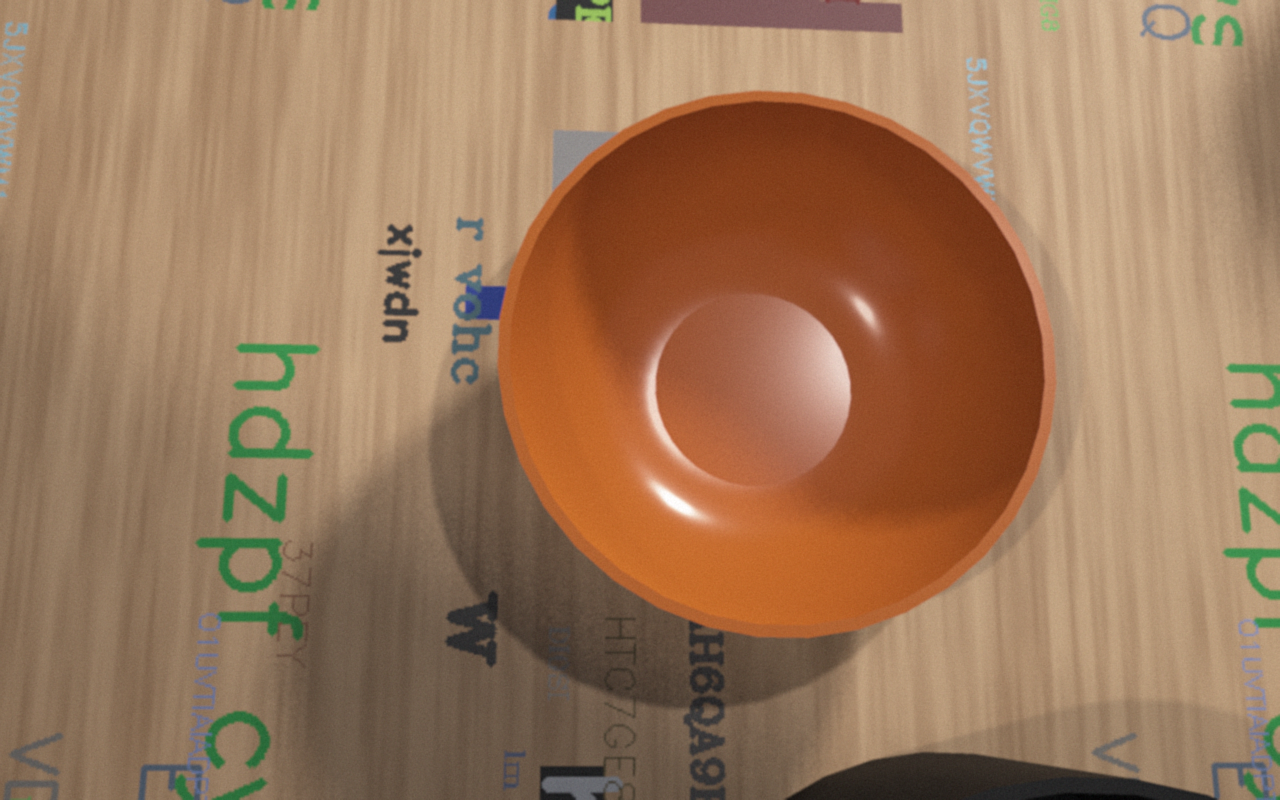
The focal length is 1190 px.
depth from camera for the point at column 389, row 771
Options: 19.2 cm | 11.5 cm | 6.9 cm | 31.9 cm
31.9 cm
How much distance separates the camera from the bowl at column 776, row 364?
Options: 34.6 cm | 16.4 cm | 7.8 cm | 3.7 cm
34.6 cm
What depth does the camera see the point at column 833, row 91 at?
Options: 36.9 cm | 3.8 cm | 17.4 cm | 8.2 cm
36.9 cm
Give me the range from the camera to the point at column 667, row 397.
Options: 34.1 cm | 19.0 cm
34.1 cm
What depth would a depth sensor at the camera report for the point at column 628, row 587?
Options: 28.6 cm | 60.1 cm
28.6 cm
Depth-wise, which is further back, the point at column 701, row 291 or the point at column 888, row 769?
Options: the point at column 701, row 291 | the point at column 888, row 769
the point at column 701, row 291
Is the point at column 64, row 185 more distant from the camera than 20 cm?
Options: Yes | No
Yes
